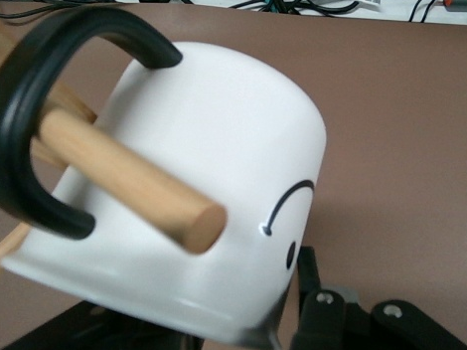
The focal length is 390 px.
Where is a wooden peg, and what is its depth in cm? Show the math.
Position in the image: (131, 185)
Edges: (40, 125), (218, 236)
Size in pixels = sqrt((218 - 40)**2 + (236 - 125)**2) = 210 px
Real size ~ 4.4 cm
Depth = focal length * real size / size in pixels = 390 * 4.4 / 210 = 8.2 cm
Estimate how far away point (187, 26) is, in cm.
46.8
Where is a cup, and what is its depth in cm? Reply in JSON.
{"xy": [215, 181], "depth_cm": 10.8}
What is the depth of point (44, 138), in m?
0.081
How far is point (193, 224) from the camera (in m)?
0.077
